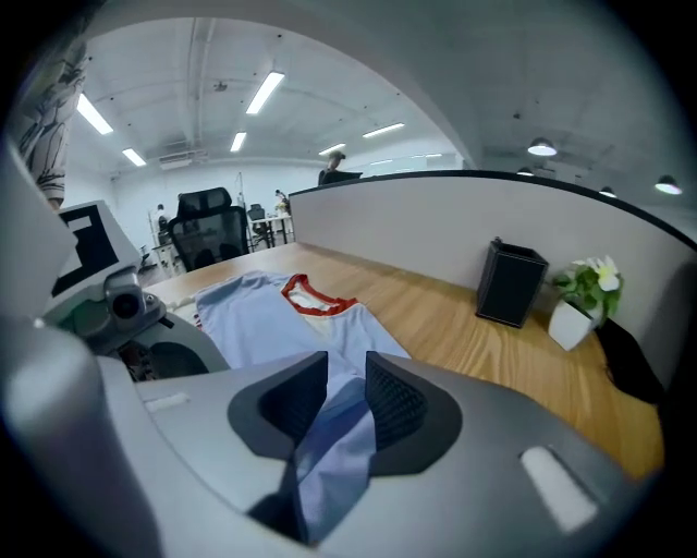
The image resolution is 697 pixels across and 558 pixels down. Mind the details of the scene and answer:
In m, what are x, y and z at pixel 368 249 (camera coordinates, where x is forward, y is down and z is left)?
(0.510, -0.074, -0.065)

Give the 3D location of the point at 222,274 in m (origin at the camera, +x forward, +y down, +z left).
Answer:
(0.477, 0.005, 0.420)

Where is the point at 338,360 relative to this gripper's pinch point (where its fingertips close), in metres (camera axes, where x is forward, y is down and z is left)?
(0.074, 0.050, 0.004)

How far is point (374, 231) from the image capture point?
1.553ft

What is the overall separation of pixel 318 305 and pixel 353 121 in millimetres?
6131

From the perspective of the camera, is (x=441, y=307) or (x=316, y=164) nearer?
(x=441, y=307)

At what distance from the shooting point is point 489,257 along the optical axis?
0.236 meters

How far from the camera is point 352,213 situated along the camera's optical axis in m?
0.513

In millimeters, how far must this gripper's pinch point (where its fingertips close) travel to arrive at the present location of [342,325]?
139

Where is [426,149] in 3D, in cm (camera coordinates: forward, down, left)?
(382.5, -353.0, -225.8)

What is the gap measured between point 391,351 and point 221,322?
0.280 m

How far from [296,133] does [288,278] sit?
6454mm

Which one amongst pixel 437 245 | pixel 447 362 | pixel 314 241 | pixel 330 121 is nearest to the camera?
pixel 447 362

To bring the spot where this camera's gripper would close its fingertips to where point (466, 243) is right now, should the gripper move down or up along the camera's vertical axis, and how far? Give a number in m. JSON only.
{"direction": "up", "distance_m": 0.115}

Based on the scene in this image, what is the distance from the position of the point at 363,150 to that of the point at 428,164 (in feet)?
8.232

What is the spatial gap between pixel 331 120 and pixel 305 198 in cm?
546.3

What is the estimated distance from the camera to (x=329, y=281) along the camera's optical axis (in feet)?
1.309

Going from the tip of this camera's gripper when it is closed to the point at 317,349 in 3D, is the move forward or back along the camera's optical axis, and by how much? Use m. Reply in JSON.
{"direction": "forward", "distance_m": 0.090}

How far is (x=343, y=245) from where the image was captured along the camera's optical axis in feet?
1.947

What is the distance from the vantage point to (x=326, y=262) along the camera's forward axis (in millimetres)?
529

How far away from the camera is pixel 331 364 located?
0.572 feet

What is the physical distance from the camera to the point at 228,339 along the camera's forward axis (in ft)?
0.675

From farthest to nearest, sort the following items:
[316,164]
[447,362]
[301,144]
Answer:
1. [316,164]
2. [301,144]
3. [447,362]

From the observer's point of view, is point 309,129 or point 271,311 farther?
point 309,129

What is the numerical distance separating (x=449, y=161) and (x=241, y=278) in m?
5.352

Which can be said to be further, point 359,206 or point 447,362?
point 359,206

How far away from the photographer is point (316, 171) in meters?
6.098
